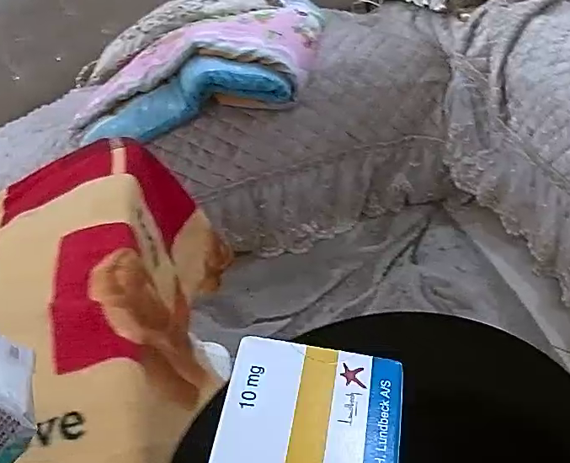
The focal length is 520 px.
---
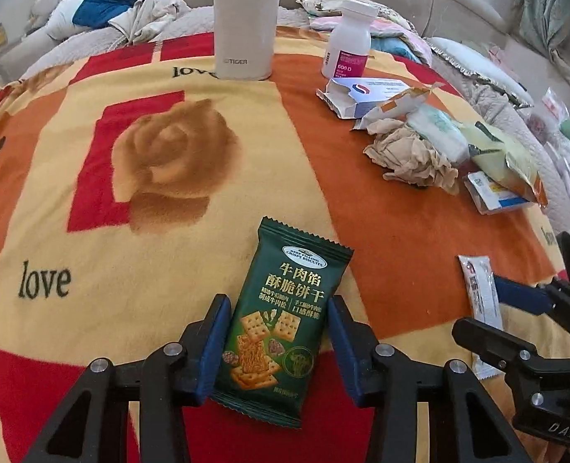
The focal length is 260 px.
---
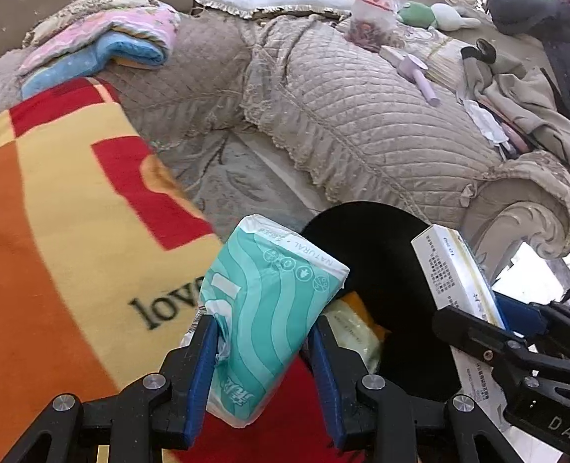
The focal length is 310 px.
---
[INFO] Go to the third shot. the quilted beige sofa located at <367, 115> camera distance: 70 centimetres.
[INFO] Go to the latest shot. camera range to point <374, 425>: 6 centimetres.
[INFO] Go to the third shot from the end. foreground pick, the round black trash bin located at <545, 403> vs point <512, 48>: The round black trash bin located at <545, 403>.
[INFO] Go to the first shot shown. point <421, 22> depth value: 114 centimetres.
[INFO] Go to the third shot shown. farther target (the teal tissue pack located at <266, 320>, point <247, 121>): Point <247, 121>.
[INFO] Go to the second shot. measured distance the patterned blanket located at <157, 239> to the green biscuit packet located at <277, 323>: 8 centimetres.
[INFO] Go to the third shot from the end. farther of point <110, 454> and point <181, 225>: Point <181, 225>.
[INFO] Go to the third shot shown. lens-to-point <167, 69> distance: 80 centimetres.
